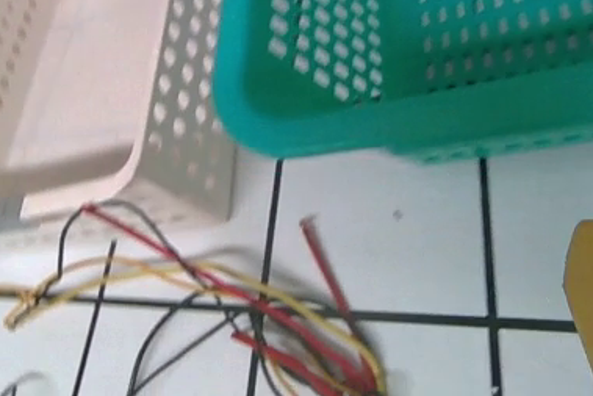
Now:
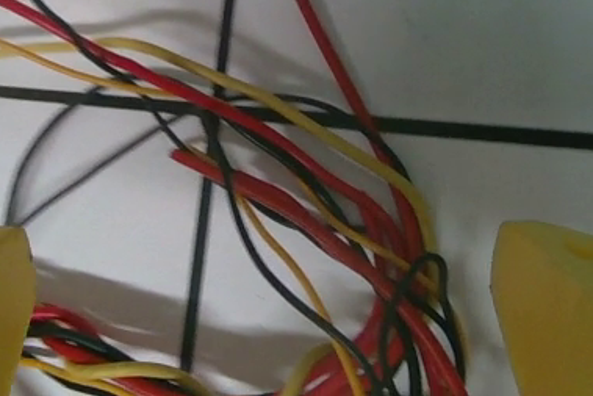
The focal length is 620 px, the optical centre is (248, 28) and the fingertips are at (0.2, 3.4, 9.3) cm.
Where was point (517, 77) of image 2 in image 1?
[428, 283]
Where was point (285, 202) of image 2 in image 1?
[299, 367]
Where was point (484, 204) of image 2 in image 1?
[412, 364]
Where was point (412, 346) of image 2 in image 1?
out of view
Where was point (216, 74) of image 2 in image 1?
[261, 285]
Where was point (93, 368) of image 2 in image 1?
out of view
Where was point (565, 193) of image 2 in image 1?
[457, 355]
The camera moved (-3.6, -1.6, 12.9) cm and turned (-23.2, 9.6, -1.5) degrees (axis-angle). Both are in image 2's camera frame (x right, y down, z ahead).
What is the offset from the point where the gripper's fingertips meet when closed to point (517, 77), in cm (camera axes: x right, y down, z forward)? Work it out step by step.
Same point in image 1: (428, 283)
Lens distortion: small
Without the rotation = (428, 283) rotated by (23.2, -9.6, 1.5) degrees = (306, 18)
Disparity in x = 306 - 517 = -211 px
Pixels from centre = 306 - 248 = 58 px
Depth = (focal length * move right - pixels from centre * move ahead) / disparity = (620 * (-3.6) - 58 * 12.9) / (-211) = (-2232 - 748.2) / (-211) = -2980.2 / (-211) = 14.1 cm
Right of the camera = (x - centre x) * depth / focal length = (517 - 248) * 14.1 / 620 = 6.1 cm
Down from the camera = (y - centre y) * depth / focal length = (77 - 28) * 14.1 / 620 = 1.1 cm
Offset = (right, down, depth) - fingertips = (6.1, 1.1, 14.1) - (0.2, 3.4, 9.3) = (5.9, -2.3, 4.8) cm
If I closed now, would that point be between the fingertips? no
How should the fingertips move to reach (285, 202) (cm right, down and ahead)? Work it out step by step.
Same point in image 1: (299, 367)
Lens distortion: small
Without the rotation = (299, 367) rotated by (23.2, -9.6, 1.5) degrees = (189, 87)
Disparity in y = 87 - 202 = -115 px
Pixels from centre = 87 - 28 = 59 px
Depth = (focal length * move down - pixels from centre * move ahead) / disparity = (620 * (-1.6) - 59 * 12.9) / (-115) = (-992 - 761.1) / (-115) = -1753.1 / (-115) = 15.2 cm
Right of the camera = (x - centre x) * depth / focal length = (285 - 248) * 15.2 / 620 = 0.9 cm
Down from the camera = (y - centre y) * depth / focal length = (202 - 28) * 15.2 / 620 = 4.3 cm
Offset = (right, down, depth) - fingertips = (0.9, 4.3, 15.2) - (0.2, 3.4, 9.3) = (0.7, 0.9, 5.9) cm
If I closed now, would that point be between the fingertips? no
